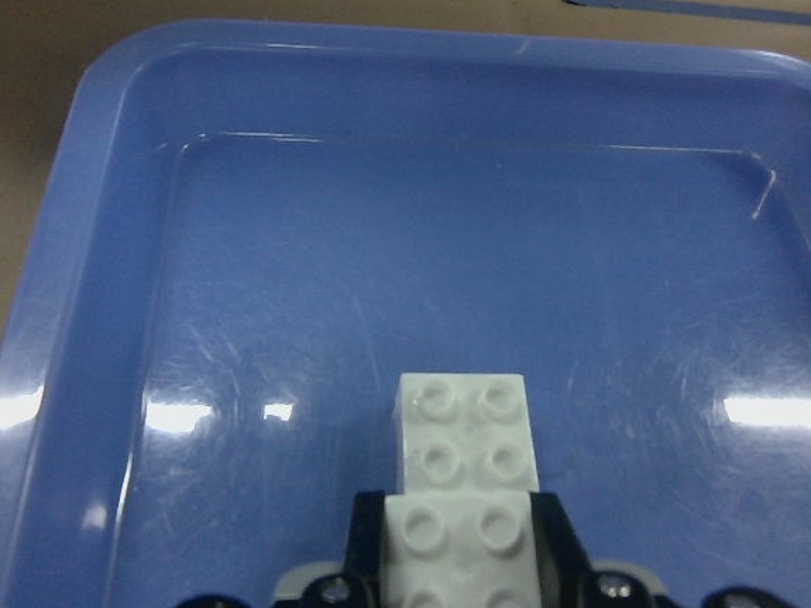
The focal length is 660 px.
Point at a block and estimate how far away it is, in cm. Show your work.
Pixel: (466, 439)
Edge pixels: (400, 434), (530, 430)
Apparent size = sqrt((530 - 400)^2 + (434 - 430)^2) = 130 px
Real size ≈ 3.2 cm
Distance = focal length * real size / apparent size = 660 * 3.2 / 130 = 16.2 cm
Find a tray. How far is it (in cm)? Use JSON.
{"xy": [294, 216], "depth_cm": 21.6}
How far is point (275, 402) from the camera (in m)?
0.181
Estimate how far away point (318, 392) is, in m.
0.184
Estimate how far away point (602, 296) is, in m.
0.211
